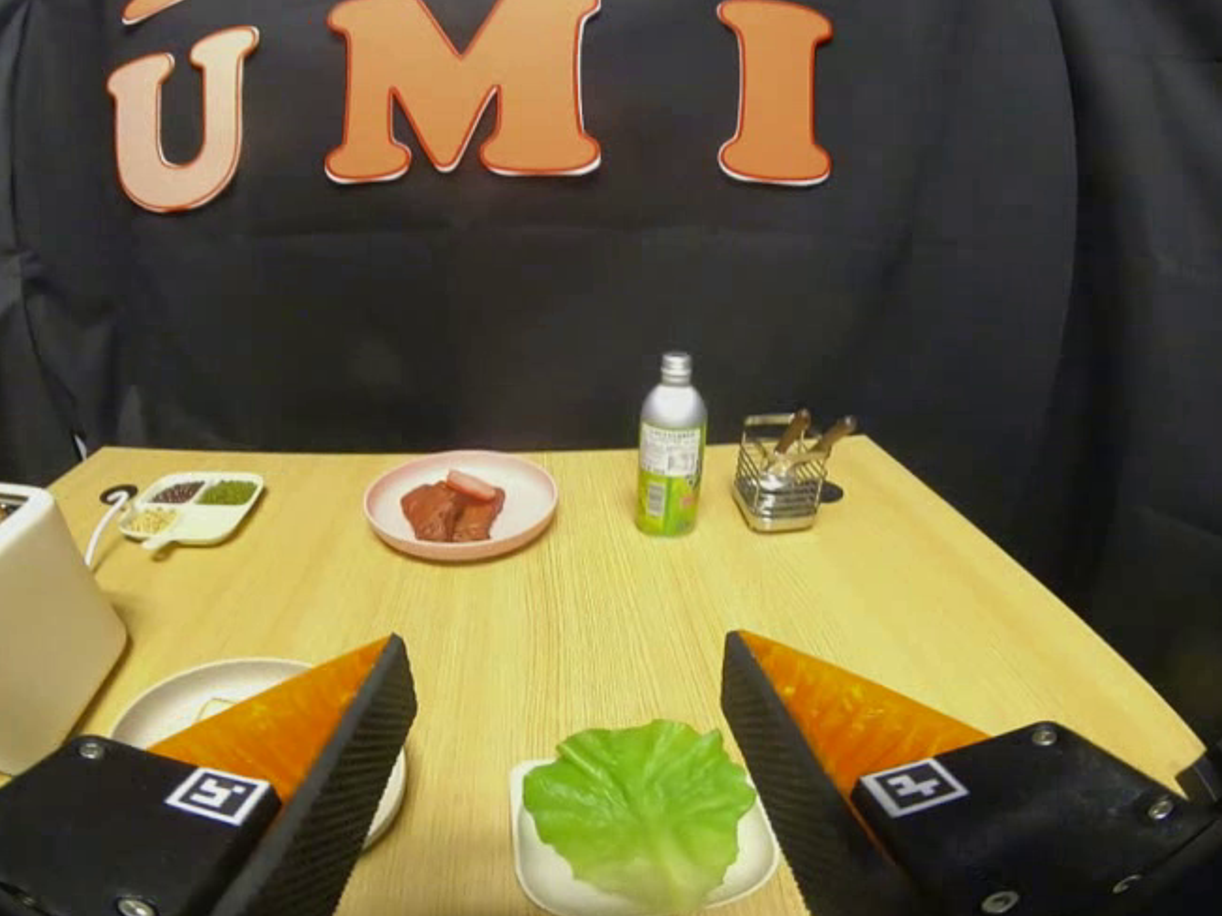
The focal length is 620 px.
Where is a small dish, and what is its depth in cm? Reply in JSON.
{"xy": [199, 507], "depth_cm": 58.9}
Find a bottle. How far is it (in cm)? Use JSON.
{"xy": [672, 447], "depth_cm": 55.3}
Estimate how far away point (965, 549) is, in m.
0.515
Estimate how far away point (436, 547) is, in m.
0.539
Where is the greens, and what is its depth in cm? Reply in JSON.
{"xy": [642, 811], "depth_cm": 27.1}
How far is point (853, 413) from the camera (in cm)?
85.3
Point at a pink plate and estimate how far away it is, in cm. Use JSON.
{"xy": [391, 509], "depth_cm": 62.9}
